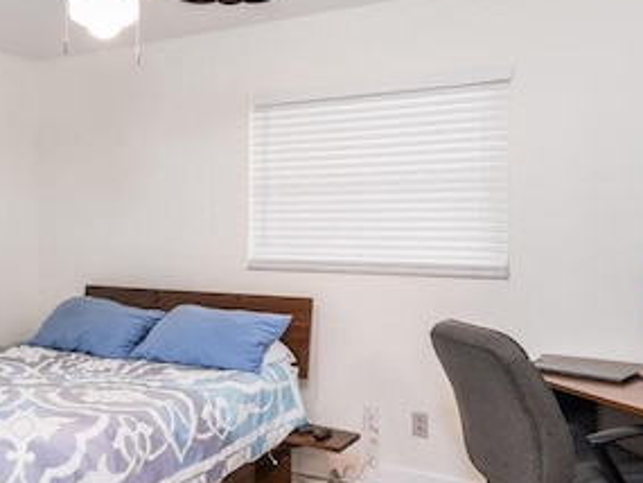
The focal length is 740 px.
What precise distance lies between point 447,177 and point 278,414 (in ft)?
4.51

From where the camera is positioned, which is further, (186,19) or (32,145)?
(32,145)

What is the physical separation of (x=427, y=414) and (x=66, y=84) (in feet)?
9.47

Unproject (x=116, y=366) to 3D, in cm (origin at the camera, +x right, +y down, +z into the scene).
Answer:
(-99, 61, 346)

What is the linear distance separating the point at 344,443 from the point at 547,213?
1.37 m

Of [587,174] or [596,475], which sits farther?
[587,174]

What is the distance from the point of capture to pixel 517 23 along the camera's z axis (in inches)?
140

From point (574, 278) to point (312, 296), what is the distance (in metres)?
1.20

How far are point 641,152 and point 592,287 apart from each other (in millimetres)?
590

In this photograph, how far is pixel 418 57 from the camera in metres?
3.73

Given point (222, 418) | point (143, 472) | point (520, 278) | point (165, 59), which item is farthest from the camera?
point (165, 59)

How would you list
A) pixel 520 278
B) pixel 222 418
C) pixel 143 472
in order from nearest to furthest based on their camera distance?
pixel 143 472 → pixel 222 418 → pixel 520 278

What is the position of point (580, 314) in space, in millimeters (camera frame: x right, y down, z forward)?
(1064, 313, 3483)

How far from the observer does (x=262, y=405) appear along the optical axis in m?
3.34

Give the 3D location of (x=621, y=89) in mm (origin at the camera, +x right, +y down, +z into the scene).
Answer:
(1201, -633, 3421)

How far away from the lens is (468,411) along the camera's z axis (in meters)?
2.78

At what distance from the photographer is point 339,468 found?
153 inches

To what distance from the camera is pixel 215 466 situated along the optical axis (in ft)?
9.51

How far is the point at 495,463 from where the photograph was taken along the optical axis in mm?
2717

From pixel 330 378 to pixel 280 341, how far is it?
31cm

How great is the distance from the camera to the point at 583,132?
3478mm

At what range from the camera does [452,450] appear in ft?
12.1

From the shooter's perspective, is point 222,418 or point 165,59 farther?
point 165,59
